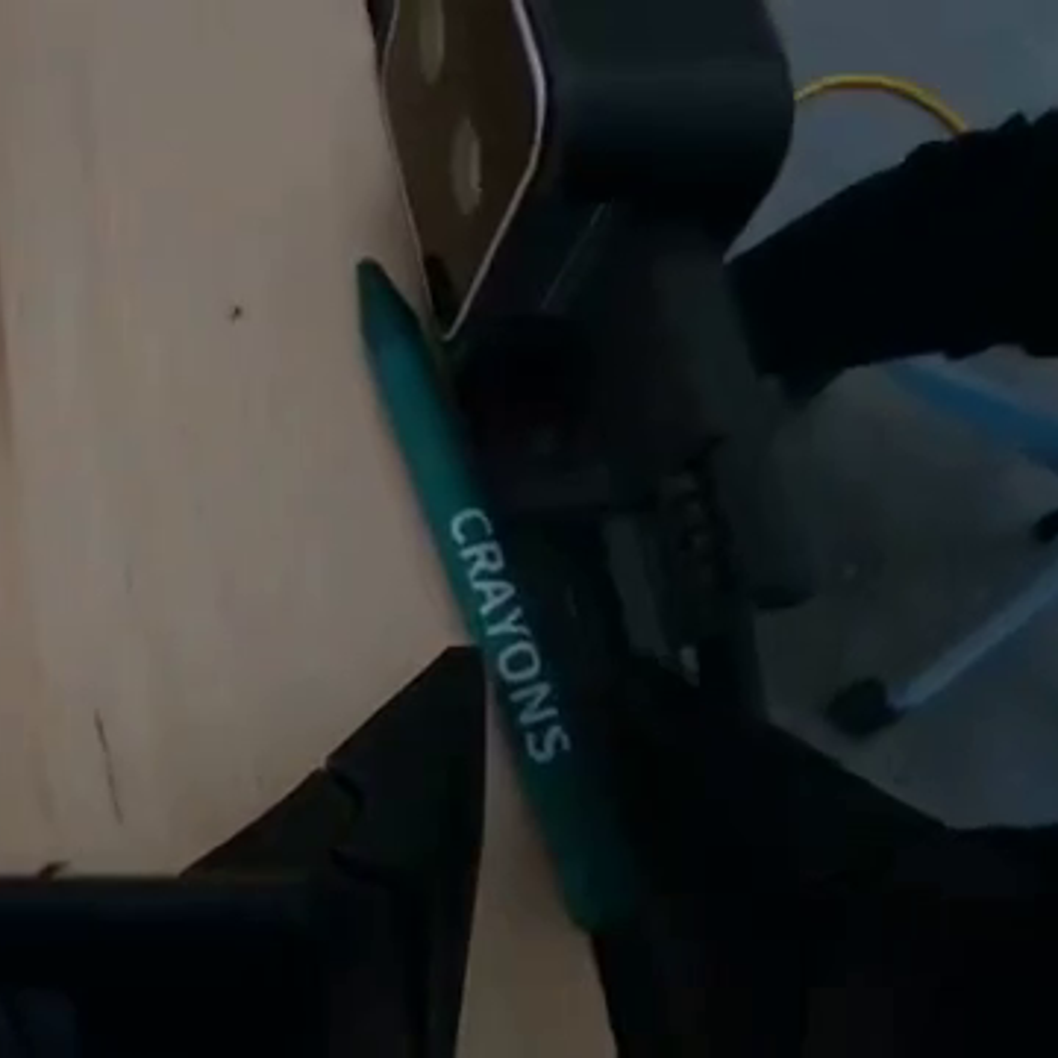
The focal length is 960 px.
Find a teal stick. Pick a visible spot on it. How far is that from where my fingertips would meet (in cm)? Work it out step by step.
Where the fingertips would meet: pixel (564, 704), depth ≈ 11.0 cm
Teal stick: pixel (551, 750), depth ≈ 11.0 cm
Ahead = object depth - fingertip depth = 11.0 - 11.0 = 0.0 cm
Right of the fingertips ≈ -0.2 cm
Down from the fingertips ≈ 0.5 cm
Distance = √(ahead² + right² + down²) = √(0.0² + (-0.2)² + 0.5²) = 0.5 cm
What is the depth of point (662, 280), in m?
0.088
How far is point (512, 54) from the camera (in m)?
0.087
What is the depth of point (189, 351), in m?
0.134
